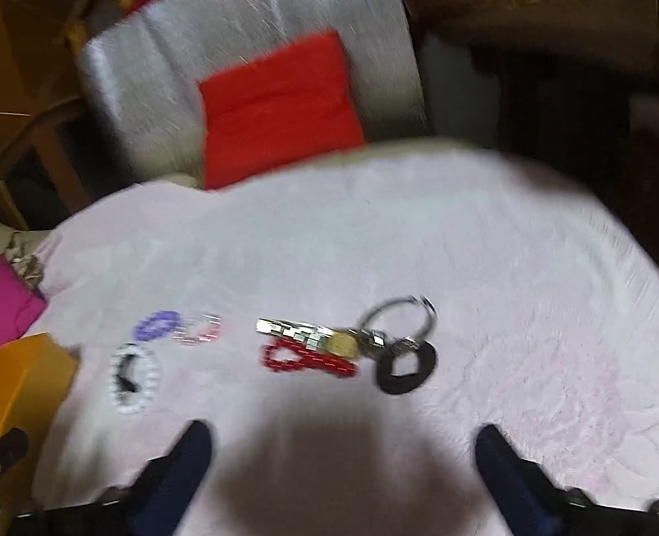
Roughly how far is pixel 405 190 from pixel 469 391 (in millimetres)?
291

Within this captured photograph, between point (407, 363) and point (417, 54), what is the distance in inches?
35.51

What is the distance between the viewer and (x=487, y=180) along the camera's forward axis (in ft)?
1.341

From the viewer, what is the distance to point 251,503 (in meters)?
0.169

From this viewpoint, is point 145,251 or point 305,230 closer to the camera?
point 305,230

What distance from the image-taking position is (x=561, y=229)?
301 millimetres

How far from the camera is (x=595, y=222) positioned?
0.978 feet

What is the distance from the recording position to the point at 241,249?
417 mm

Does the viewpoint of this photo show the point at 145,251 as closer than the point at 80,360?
No

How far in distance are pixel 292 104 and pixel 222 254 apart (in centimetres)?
51.8

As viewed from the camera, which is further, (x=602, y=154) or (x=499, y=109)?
(x=499, y=109)

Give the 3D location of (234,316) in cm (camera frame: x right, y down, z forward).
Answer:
(-8.8, 4.4, 31.2)

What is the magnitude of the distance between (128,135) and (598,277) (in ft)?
4.173

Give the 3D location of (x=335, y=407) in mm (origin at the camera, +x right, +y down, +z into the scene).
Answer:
(4, 91, 215)

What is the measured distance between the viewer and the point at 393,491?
159mm

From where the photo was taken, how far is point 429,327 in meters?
0.247

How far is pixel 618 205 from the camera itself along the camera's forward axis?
475 mm

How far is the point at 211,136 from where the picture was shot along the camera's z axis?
0.831m

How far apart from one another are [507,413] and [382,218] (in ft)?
0.844

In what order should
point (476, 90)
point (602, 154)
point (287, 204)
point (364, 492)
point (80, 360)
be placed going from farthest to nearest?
point (476, 90), point (602, 154), point (287, 204), point (80, 360), point (364, 492)

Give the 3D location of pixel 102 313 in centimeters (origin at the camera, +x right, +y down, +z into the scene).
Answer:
(-32.6, 5.2, 41.6)

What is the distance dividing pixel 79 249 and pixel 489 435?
0.840 meters

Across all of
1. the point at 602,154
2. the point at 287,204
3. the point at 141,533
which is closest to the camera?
the point at 141,533
